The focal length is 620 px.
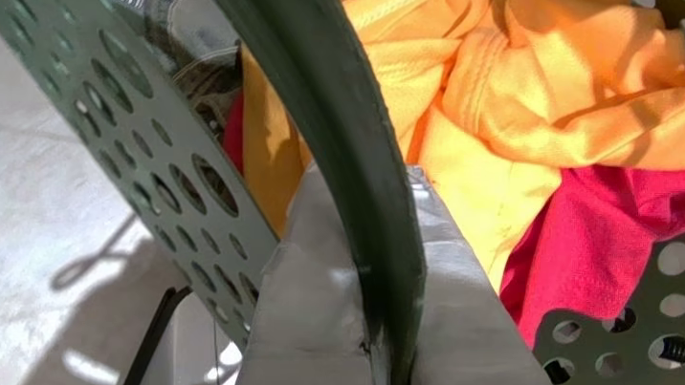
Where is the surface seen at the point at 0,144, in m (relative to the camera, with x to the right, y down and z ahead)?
(-0.403, -0.056, 0.711)

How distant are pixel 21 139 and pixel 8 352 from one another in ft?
0.81

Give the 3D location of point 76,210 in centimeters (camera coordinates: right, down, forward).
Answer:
(-31.8, 2.1, 72.4)

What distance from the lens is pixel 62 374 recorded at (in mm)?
712

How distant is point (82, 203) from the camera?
0.73m

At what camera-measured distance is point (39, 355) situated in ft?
2.31

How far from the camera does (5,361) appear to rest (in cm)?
69.5

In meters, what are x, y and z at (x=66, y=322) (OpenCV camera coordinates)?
(-0.327, 0.153, 0.715)

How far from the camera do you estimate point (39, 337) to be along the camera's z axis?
0.70 meters

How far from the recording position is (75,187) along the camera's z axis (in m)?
0.73

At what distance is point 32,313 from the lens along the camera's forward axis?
70.5cm

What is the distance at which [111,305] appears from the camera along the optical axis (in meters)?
0.73

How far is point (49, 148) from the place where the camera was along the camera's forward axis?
723mm

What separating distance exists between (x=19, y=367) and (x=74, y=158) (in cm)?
25.3
